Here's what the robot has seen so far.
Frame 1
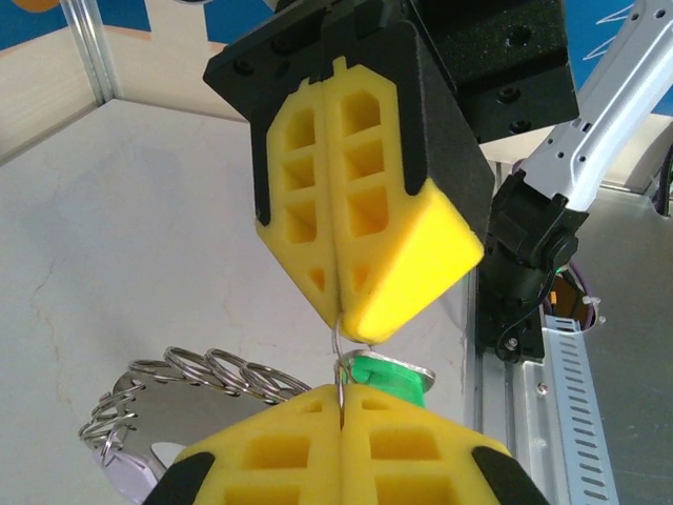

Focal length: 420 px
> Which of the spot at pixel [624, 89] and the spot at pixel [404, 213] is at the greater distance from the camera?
That would be the spot at pixel [624, 89].
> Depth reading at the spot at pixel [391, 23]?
The depth is 9.6 centimeters.
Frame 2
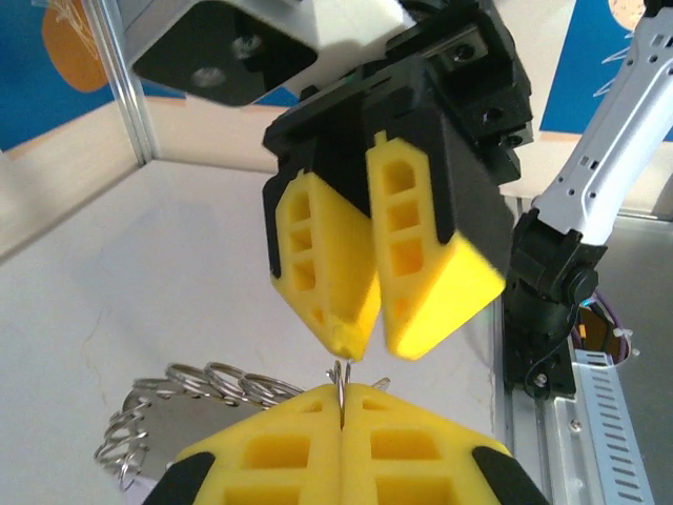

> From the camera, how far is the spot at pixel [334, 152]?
The spot at pixel [334, 152] sits about 15.3 centimeters away.
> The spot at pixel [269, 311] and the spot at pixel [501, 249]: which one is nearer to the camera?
The spot at pixel [501, 249], by the look of it.
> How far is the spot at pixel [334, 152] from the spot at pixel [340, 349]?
Best guess: 7.2 centimeters.
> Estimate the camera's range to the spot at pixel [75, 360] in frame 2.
Looks like 47.5 centimeters.
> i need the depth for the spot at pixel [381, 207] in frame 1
Somewhere near 9.4 centimeters.
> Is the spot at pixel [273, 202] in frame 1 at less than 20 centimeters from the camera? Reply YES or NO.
YES
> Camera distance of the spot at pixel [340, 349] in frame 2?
12.9 centimeters or so.
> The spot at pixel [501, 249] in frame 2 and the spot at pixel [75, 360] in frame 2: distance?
It comes to 51.3 centimeters.
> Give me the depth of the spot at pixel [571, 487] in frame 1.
I'd say 34.2 centimeters.
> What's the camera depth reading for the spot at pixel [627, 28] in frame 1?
The spot at pixel [627, 28] in frame 1 sits about 34.5 centimeters away.
